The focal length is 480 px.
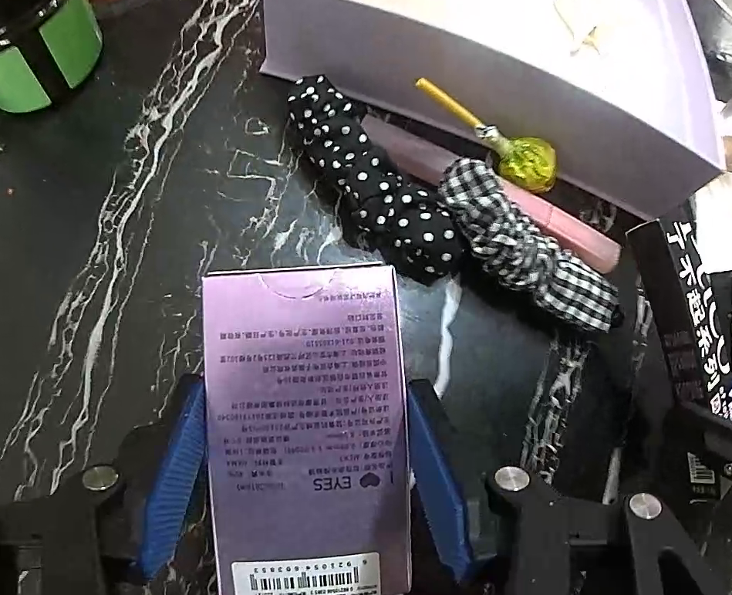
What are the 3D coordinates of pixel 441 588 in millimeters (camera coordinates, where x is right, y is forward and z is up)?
(34, 163, -116)

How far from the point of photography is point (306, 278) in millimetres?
118

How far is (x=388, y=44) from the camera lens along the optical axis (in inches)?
6.83

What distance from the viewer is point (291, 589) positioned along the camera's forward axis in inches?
3.98

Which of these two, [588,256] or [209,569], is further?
[588,256]

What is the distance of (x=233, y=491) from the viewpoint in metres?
0.10

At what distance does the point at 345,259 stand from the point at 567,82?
116mm

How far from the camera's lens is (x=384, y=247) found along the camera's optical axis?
19.1 centimetres

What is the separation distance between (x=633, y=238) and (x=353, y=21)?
138 millimetres

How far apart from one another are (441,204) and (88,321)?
14.9 centimetres

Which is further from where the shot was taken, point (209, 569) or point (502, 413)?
point (502, 413)

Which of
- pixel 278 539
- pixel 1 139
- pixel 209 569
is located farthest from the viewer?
pixel 1 139

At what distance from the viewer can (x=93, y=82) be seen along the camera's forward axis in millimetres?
195

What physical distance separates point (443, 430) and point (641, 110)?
24.8 cm

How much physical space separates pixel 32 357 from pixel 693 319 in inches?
10.23

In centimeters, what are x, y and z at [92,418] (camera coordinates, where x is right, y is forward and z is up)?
(-10.4, 15.8, -4.9)

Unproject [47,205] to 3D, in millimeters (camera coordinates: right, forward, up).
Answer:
(-143, 176, 40)

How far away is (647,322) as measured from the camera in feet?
0.68

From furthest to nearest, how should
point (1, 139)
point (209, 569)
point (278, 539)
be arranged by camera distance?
point (1, 139) > point (209, 569) > point (278, 539)

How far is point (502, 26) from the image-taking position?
0.24 m

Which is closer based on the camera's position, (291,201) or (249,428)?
(249,428)

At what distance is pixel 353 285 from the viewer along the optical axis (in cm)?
12.0

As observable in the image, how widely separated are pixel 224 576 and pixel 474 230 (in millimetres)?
144
